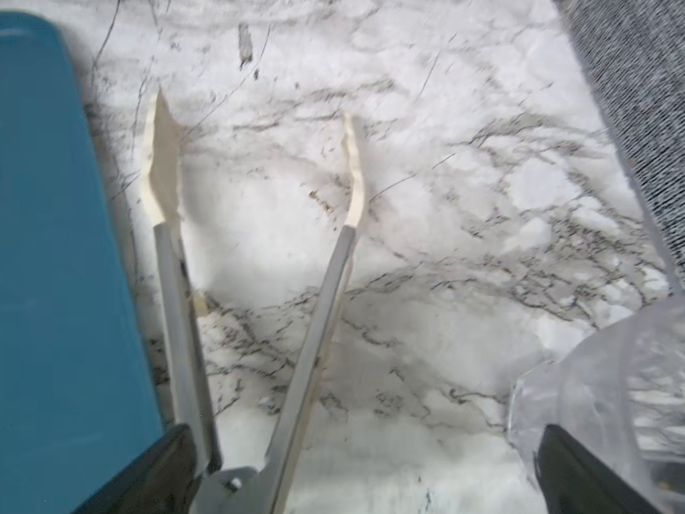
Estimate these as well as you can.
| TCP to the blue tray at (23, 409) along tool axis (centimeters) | 4 |
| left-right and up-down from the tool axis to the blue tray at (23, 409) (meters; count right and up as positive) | (-0.15, -0.04) |
